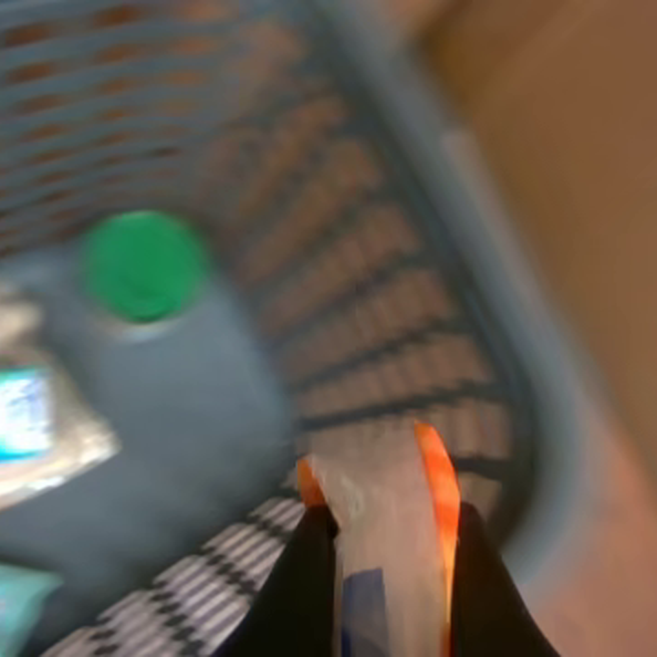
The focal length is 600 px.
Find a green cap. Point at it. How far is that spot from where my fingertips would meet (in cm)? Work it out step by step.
Where the fingertips would meet: pixel (352, 540), depth ≈ 9.5 cm
Green cap: pixel (146, 265), depth ≈ 35.6 cm
Forward = object depth − fingertip depth = 35.6 − 9.5 = 26.1 cm
Right of the fingertips ≈ -12.6 cm
Down from the fingertips ≈ -7.3 cm
Distance = √(forward² + right² + down²) = √(26.1² + (-12.6)² + (-7.3)²) = 29.9 cm
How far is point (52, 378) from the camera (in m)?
0.391
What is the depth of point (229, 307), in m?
0.454
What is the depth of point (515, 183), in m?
0.623
